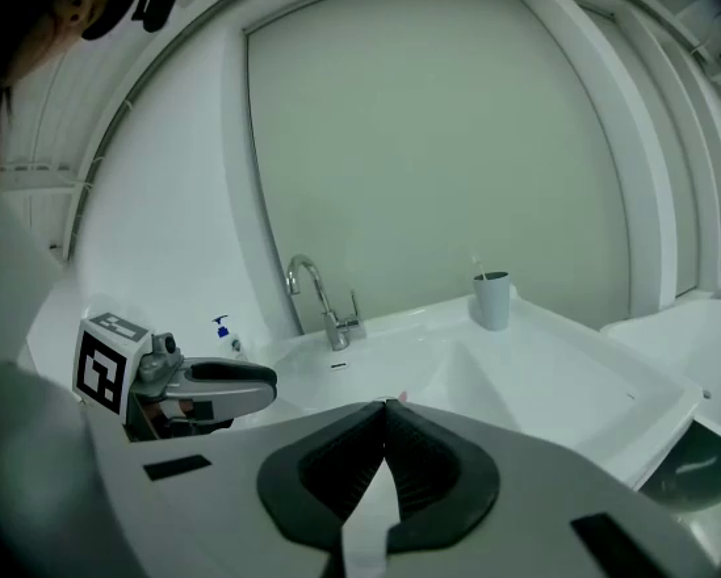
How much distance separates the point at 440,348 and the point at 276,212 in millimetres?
718

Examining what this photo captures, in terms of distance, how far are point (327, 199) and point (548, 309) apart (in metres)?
0.899

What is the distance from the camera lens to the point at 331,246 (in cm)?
68.5

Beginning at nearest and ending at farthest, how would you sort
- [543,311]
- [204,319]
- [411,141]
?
[543,311] < [204,319] < [411,141]

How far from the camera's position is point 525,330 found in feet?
1.061

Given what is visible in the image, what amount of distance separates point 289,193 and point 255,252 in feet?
0.802

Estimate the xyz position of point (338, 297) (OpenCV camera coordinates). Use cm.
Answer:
(-8.1, 3.0, 71.3)

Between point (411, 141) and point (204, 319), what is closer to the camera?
point (204, 319)

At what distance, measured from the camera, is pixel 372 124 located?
57.9 centimetres

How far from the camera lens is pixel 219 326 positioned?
20.08 inches

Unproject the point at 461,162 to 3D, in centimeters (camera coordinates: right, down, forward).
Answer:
(31.7, -42.2, 54.0)

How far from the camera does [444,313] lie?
1.653 feet

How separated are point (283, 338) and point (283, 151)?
692 millimetres

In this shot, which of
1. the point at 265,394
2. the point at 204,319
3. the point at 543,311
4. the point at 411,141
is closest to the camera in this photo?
the point at 265,394

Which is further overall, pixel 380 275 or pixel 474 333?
pixel 380 275

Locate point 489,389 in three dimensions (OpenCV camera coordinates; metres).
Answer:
(0.191, 0.151, 0.238)

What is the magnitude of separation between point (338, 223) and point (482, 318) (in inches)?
20.87

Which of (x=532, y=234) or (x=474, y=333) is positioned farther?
(x=532, y=234)

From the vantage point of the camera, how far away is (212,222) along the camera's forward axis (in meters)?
0.588

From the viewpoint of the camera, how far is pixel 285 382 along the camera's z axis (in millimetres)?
488

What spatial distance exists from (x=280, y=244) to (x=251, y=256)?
12.6 cm

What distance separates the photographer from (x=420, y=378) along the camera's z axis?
0.404 meters

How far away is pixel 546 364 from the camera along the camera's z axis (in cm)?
21.4
